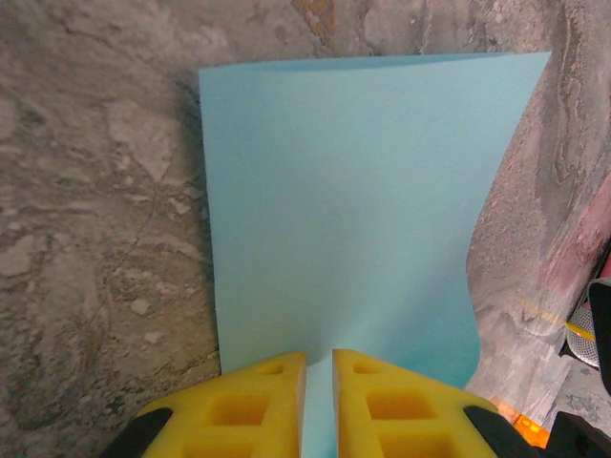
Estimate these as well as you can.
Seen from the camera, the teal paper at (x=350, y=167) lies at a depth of 3.0 inches.
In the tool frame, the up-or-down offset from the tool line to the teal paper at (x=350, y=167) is 2.0 inches up.
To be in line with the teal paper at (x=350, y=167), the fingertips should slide 0.3 inches to the right.
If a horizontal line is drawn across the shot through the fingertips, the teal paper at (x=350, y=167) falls above it.
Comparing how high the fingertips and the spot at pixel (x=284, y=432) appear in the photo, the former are higher.
